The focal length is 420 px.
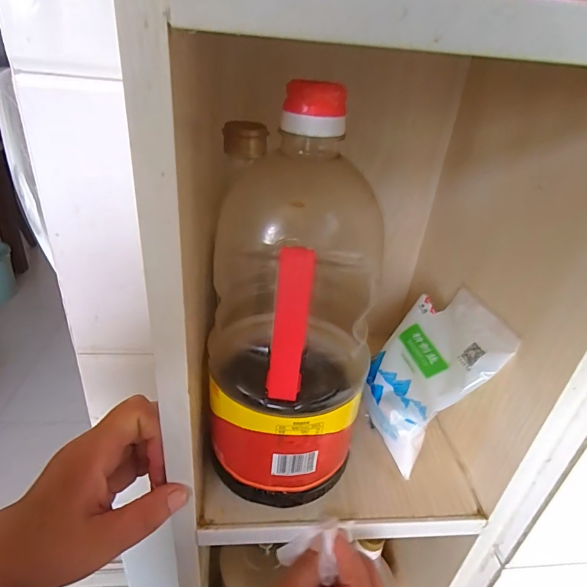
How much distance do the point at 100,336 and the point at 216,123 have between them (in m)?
0.311

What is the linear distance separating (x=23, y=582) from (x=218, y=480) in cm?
13.0

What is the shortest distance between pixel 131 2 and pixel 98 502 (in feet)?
0.833

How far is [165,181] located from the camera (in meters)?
0.167

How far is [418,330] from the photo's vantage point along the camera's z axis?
365mm

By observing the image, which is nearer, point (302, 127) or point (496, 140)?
point (302, 127)

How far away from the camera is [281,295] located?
8.80 inches

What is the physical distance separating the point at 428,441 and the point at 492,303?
0.143 meters

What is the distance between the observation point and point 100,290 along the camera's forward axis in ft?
1.533

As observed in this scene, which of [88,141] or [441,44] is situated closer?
[441,44]

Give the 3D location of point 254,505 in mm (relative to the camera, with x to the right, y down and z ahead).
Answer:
(-29, 158, 313)

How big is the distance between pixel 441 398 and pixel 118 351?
37.8 cm

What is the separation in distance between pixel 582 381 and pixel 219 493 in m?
0.258

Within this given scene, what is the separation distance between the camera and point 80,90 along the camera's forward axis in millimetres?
368

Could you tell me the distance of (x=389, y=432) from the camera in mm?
348

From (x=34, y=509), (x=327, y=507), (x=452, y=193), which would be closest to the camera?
(x=34, y=509)

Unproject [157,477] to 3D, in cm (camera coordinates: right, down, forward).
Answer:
(-8.7, 11.8, 26.8)

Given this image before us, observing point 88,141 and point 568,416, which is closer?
point 568,416

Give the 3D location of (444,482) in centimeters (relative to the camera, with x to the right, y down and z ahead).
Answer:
(12.5, 15.6, 34.6)

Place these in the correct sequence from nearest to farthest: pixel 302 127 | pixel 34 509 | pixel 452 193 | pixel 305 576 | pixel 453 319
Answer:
pixel 302 127 < pixel 34 509 < pixel 305 576 < pixel 453 319 < pixel 452 193

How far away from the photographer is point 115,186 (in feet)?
1.350

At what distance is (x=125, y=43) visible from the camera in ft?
0.467

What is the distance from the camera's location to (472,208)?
1.189 feet
